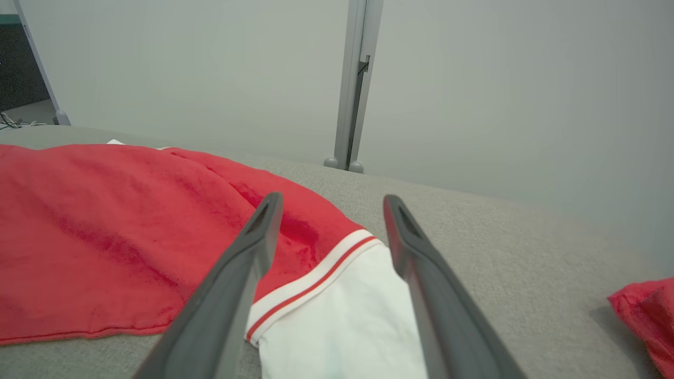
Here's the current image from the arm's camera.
Query: How far away does pixel (x=117, y=162) sit from the point where this was shot?
Result: 26.3 centimeters
Query: How much more depth does pixel (x=281, y=141) have than pixel (x=174, y=231)?
Result: 50.4 centimeters
Query: Could you tell me how far apart pixel (x=168, y=245) and pixel (x=393, y=52) really are?
Result: 55.1 centimeters
